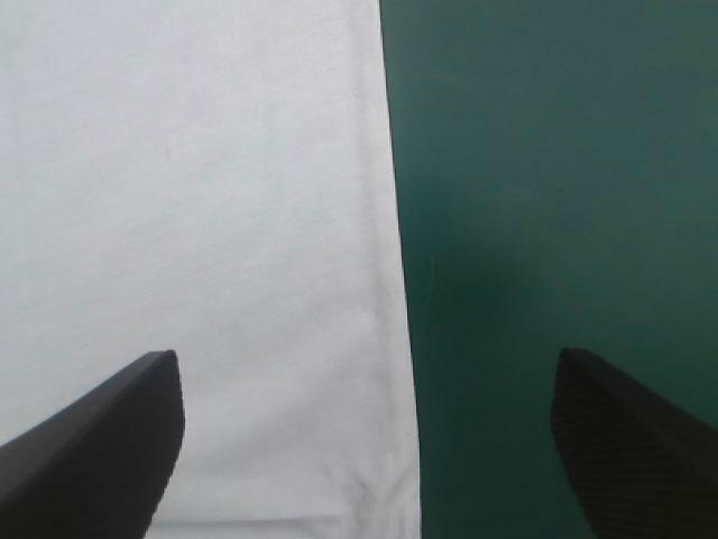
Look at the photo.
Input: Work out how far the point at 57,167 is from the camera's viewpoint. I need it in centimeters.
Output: roughly 23.7 cm
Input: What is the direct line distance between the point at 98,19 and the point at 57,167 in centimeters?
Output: roughly 6.4 cm
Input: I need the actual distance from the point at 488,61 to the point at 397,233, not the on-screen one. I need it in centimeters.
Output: roughly 7.6 cm
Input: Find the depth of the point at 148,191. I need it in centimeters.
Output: roughly 23.4 cm
